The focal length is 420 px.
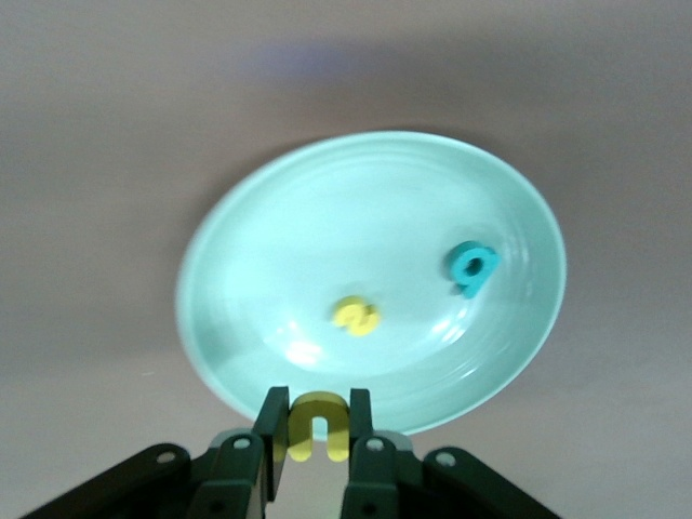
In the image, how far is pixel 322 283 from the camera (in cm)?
23.1

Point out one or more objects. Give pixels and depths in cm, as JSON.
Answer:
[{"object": "pale green plate", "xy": [324, 226], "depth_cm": 21.2}]

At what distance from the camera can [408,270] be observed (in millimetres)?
232

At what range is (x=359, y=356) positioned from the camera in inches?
10.31

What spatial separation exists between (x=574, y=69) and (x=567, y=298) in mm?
136

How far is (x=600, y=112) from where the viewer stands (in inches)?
7.79

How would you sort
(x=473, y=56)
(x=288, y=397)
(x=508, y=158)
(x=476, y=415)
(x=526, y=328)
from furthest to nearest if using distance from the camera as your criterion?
(x=476, y=415)
(x=526, y=328)
(x=508, y=158)
(x=473, y=56)
(x=288, y=397)

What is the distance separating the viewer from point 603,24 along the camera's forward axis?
178mm

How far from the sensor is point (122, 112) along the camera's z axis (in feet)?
0.581

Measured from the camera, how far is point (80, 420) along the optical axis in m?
0.273

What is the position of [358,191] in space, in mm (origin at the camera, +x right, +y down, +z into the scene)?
(5, -34, 203)

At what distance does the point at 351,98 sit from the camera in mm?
184

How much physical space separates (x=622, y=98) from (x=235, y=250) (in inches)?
7.84

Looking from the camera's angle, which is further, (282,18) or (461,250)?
(461,250)

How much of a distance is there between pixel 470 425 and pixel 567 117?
0.749ft

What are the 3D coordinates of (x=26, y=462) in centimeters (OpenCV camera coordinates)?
(-22.5, 14.1, 29.0)

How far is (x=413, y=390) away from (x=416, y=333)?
43 millimetres

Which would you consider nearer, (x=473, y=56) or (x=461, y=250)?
(x=473, y=56)
